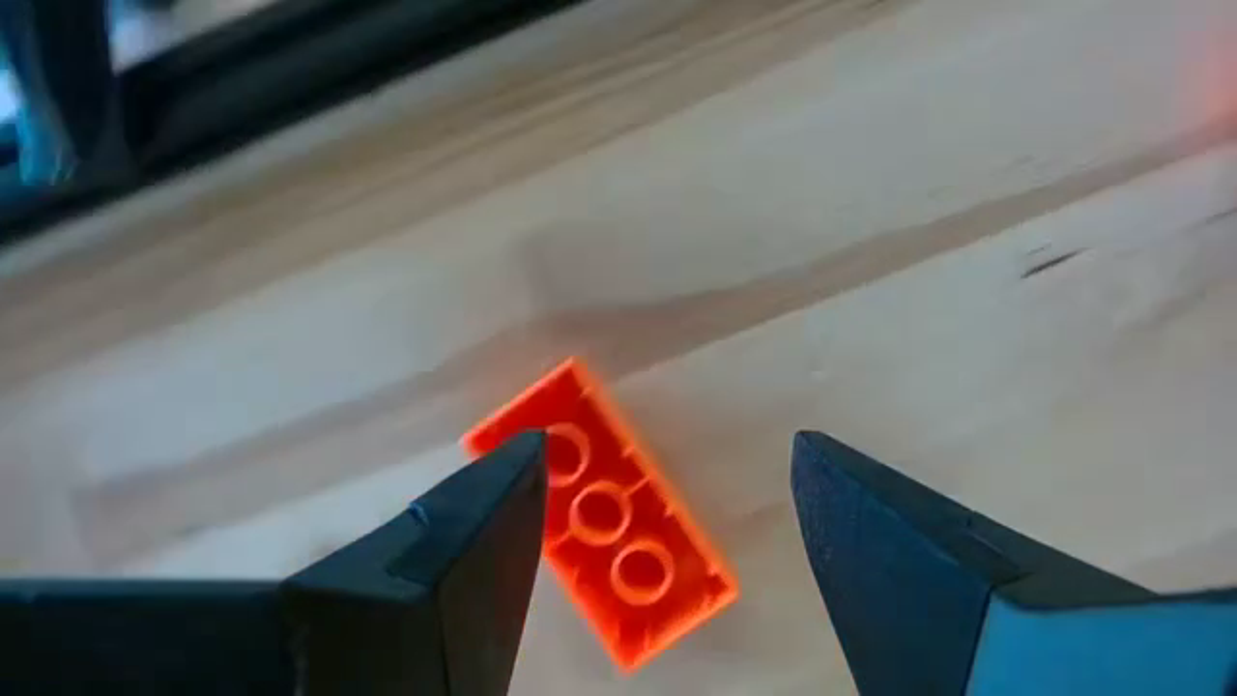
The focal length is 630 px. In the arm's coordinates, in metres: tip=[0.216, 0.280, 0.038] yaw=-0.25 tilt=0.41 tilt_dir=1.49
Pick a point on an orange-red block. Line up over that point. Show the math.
Orange-red block: pixel (604, 521)
Where the gripper would land: (678, 440)
Error right in the picture ≈ -0.016 m
Error up in the picture ≈ -0.017 m
Picture right, in the arm's axes = (cos(yaw), sin(yaw)) = (cos(-0.25), sin(-0.25)) = (0.969, -0.247)
Picture up, in the arm's axes = (-sin(yaw), cos(yaw)) = (0.247, 0.969)
Move = error right × picture right + error up × picture up = -0.016 × (0.969, -0.247) + (-0.017) × (0.247, 0.969) = (-0.020, -0.013) m
Target = tip + move = (0.216, 0.280) + (-0.020, -0.013) = (0.196, 0.267) m
Length of the move = √((-0.020)² + (-0.013)²) = 0.024 m
Lined up before moving (within 0.02 m)? 0.024 ≥ 0.02, so no
